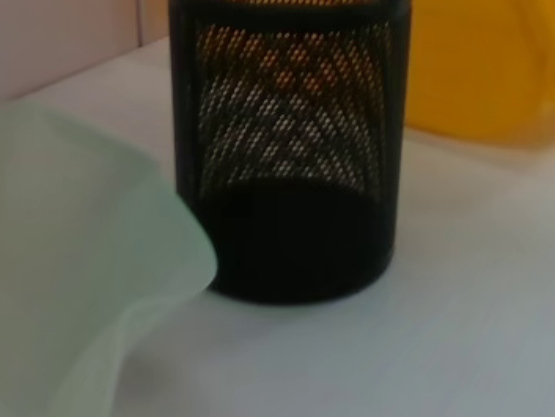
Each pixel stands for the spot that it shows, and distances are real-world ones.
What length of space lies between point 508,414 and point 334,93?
0.108 meters

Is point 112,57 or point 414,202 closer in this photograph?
point 414,202

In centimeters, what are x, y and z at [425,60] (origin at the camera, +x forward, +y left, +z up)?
(41.9, -6.5, 6.6)

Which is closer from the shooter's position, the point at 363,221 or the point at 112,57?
the point at 363,221

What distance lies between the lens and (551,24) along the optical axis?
1.218 ft

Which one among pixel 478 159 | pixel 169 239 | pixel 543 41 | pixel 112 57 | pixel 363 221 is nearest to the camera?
pixel 169 239

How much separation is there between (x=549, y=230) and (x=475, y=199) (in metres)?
0.035

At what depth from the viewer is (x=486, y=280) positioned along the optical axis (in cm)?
33.6

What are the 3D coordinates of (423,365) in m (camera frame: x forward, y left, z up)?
(0.295, -0.045, -0.049)

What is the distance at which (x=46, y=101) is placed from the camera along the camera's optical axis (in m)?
0.467

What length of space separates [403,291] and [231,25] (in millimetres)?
112

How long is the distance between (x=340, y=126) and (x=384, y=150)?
2.4cm

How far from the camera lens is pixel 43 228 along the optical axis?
31.2cm

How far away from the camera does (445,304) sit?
1.062 ft

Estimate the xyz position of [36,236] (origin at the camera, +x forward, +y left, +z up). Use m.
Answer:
(0.313, 0.076, -0.009)

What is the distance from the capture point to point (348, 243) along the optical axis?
318mm

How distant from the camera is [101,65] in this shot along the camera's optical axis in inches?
20.04

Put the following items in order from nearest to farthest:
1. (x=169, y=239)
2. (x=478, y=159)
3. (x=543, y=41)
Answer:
(x=169, y=239) < (x=543, y=41) < (x=478, y=159)

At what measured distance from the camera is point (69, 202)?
309 millimetres

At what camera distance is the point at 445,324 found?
314mm

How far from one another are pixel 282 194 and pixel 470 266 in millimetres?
83

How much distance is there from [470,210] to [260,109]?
12.5 cm

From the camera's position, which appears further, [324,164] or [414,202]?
[414,202]
